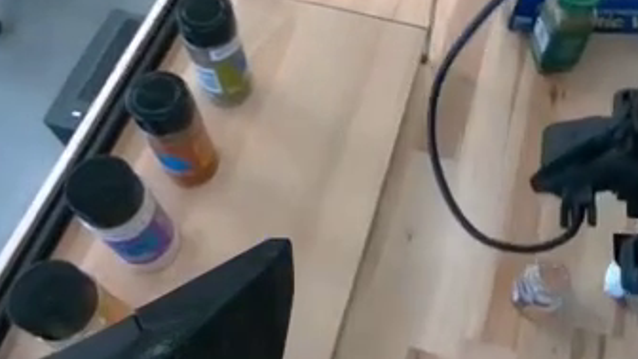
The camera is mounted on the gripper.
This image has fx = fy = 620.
**Question:** Say how far the spot at (245, 194) is from the spot at (168, 304). Answer in inches. A rough figure will do. Don't use digits.
**Answer:** Eighteen inches.

**Question:** Distance, the spot at (369, 318) to the spot at (456, 188) in inches? A rough figure will do. Don't use digits.
**Answer:** Six inches.

**Question:** Estimate the true distance between the spot at (544, 4) and the spot at (507, 321). Answer in inches. A rough figure will do. Don't use digits.
**Answer:** Twelve inches.

**Question:** Depth to the spot at (369, 318), please. Answer in inches. A rough figure will do. Don't use digits.
**Answer:** Twenty inches.

**Question:** The spot at (544, 4) closer than 50 inches to the lens?
**Answer:** Yes.

**Question:** How far is the spot at (168, 304) from where the picture was taken in inches? A rough figure will do. Don't use digits.
**Answer:** Three inches.

**Question:** Tell me the distance from the viewpoint to the spot at (245, 194). Answer in inches. A rough figure will do. Don't use digits.
**Answer:** Twenty-one inches.

**Question:** Let me know the depth of the spot at (456, 188). Answer in inches. A rough figure will do. Don't use digits.
**Answer:** Twenty-two inches.

